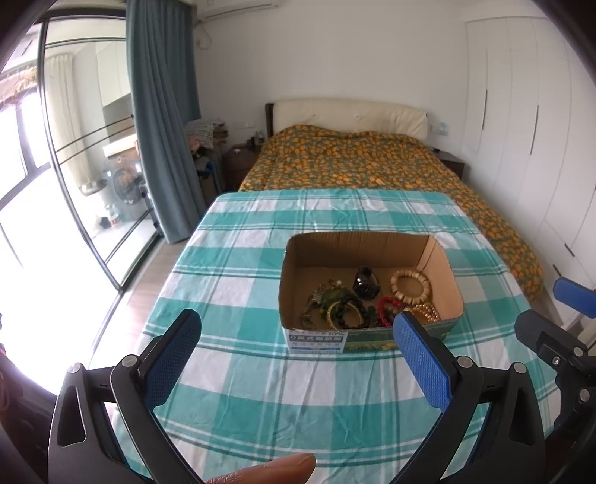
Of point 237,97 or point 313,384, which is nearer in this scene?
point 313,384

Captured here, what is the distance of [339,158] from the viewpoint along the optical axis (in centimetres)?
186.3

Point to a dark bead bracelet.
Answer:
(344, 314)

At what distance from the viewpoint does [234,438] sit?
233 mm

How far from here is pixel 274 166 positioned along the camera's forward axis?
1807 millimetres

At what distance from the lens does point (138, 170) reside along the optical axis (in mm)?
1812

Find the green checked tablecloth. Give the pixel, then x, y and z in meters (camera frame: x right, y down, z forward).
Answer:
(238, 283), at (-0.121, 0.077, 0.473)

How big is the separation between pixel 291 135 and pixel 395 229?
175.2 centimetres

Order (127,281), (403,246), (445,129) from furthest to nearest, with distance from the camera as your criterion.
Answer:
(445,129), (127,281), (403,246)

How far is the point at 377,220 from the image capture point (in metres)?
0.625

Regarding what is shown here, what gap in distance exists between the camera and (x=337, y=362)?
329 mm

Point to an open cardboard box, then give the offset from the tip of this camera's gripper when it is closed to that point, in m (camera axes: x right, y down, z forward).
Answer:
(441,270), offset (0.278, 0.011, 0.244)

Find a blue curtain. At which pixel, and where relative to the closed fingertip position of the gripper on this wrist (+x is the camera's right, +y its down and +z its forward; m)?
(161, 123), offset (-1.019, -0.972, 1.208)

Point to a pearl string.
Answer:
[424,311]

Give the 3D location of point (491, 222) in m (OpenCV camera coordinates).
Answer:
(1.232, -0.153, 1.051)

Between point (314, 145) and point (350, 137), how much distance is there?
0.385 m

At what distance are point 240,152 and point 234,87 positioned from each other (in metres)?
0.772

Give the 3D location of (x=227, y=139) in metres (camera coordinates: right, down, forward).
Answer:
(-0.797, -1.249, 2.381)

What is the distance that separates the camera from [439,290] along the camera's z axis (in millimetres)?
374

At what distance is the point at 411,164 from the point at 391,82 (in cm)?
102.4

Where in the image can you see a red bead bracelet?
[388, 311]

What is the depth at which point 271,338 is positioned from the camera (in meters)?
0.371

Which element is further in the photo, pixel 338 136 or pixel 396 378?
pixel 338 136
